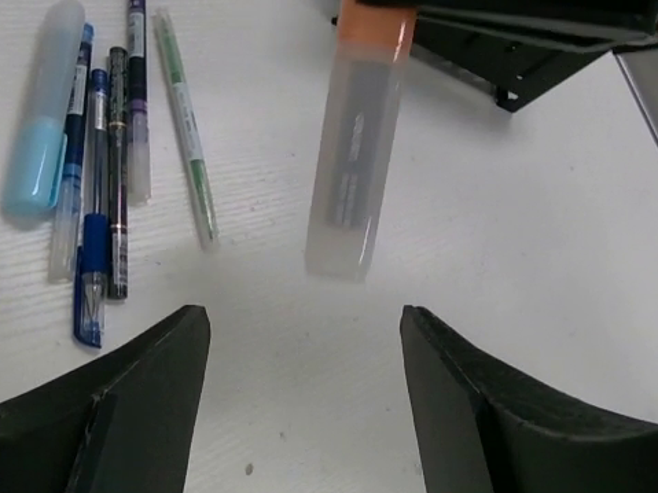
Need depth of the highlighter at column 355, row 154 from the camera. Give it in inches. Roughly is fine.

6

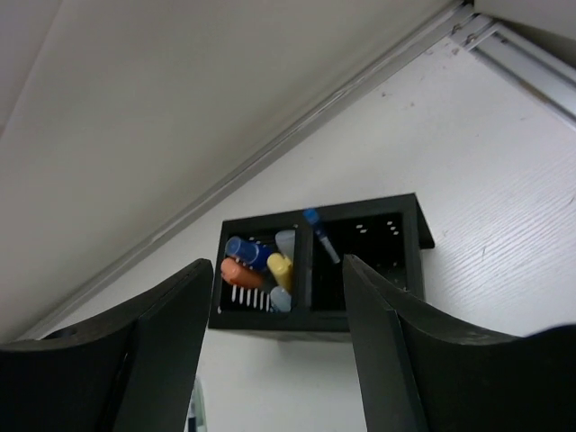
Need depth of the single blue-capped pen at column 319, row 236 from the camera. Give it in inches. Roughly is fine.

12

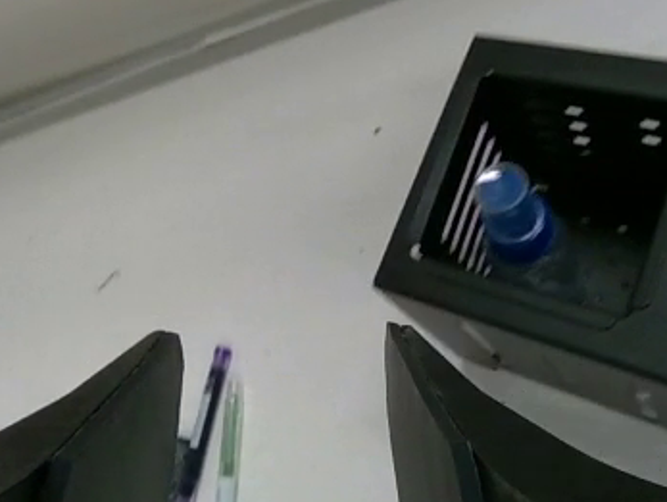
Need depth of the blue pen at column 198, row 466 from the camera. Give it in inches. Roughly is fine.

17

